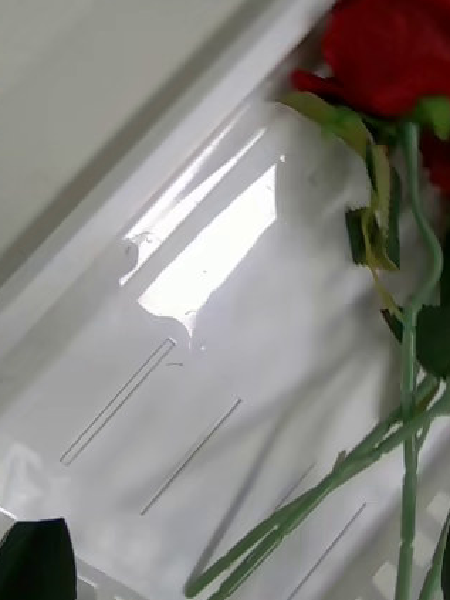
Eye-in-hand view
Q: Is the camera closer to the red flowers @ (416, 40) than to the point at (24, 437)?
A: Yes
